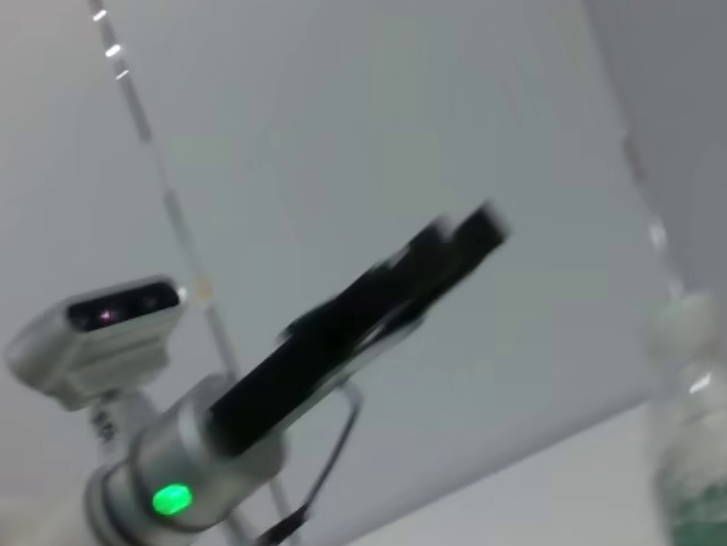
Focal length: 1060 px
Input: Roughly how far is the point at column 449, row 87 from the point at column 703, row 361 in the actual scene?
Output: 51.5 cm
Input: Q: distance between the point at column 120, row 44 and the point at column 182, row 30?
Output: 4.9 cm
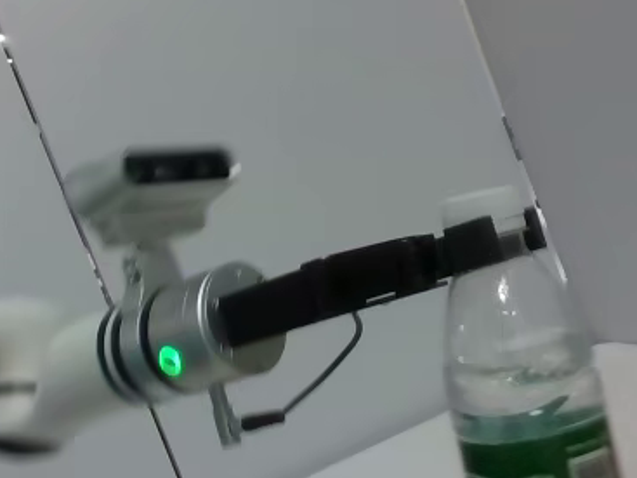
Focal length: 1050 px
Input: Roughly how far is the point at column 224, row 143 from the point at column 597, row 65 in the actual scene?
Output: 30.5 cm
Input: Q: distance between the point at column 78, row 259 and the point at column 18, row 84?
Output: 15.0 cm
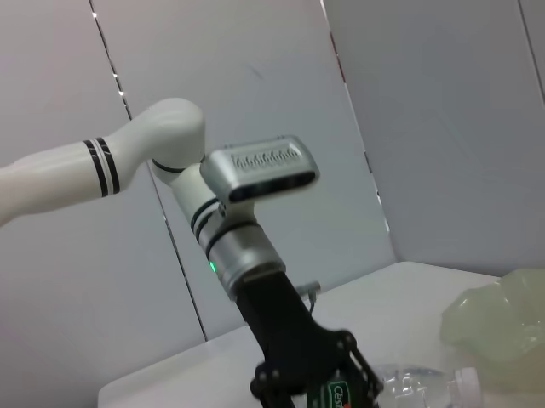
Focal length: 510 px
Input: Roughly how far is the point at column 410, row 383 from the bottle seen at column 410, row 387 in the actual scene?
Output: 0.4 cm
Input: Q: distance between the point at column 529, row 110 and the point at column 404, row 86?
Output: 22.6 cm
